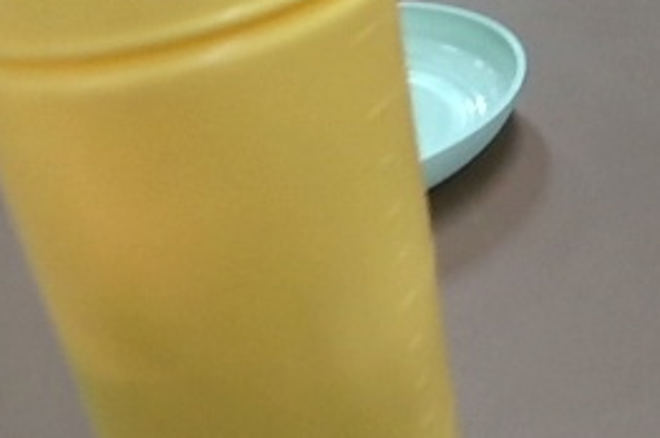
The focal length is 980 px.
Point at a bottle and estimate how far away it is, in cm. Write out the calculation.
Position in the image: (207, 255)
Edge pixels: (13, 218), (415, 136)
Size in pixels = √((415 − 13)² + (218 − 136)²) = 410 px
Actual size ≈ 5.7 cm
Distance = focal length × actual size / size in pixels = 980 × 5.7 / 410 = 13.6 cm
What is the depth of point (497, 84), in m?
0.398
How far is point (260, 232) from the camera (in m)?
0.126
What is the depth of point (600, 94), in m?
0.410
